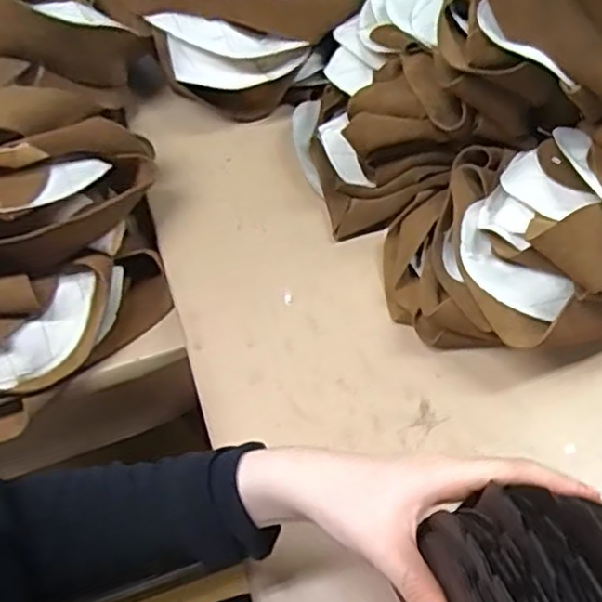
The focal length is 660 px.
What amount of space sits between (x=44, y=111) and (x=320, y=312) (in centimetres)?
27.2

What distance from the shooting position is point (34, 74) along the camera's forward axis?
635 millimetres

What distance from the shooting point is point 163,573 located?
40.5cm

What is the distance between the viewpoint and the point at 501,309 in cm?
47.8

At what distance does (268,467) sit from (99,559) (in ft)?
0.378

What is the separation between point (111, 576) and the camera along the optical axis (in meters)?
0.406

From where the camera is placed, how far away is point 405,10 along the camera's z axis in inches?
24.74

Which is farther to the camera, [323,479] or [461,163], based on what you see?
[461,163]

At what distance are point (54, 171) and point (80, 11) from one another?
0.144 meters

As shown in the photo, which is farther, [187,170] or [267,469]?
[187,170]

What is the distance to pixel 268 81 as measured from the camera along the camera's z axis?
66.3 cm

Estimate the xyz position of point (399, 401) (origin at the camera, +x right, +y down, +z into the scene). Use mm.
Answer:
(80, 80, 510)

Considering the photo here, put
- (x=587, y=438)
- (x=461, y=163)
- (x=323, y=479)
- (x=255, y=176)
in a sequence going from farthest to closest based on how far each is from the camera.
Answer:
1. (x=255, y=176)
2. (x=461, y=163)
3. (x=587, y=438)
4. (x=323, y=479)

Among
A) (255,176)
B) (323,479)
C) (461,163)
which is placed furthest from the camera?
(255,176)

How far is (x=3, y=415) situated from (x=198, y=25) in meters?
0.371

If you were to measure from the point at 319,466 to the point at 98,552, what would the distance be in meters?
0.140

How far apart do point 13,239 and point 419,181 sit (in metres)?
0.315

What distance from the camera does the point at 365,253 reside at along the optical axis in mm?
593

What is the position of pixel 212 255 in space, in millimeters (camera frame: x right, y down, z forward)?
(-69, -36, 616)

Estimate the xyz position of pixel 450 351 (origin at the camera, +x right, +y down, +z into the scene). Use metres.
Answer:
(0.124, 0.042, 0.529)

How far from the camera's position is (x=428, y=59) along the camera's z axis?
56.3 centimetres

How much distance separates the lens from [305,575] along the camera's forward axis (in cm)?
44.8
